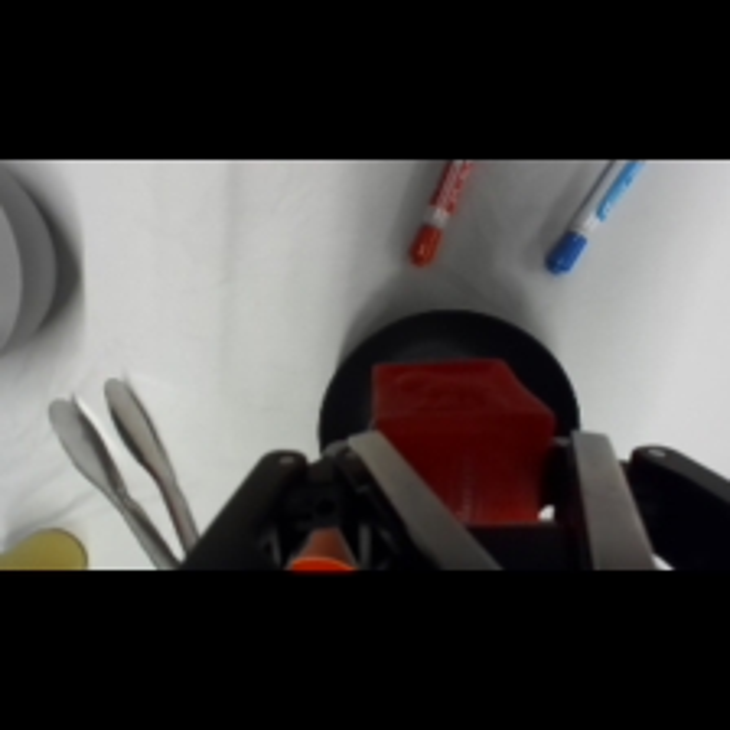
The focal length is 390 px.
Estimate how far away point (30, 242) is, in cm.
25.9
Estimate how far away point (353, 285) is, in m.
0.306
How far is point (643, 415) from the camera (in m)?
0.323
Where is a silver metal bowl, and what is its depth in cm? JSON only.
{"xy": [27, 246], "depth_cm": 25.6}
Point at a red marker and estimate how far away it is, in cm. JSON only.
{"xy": [454, 177], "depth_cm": 27.0}
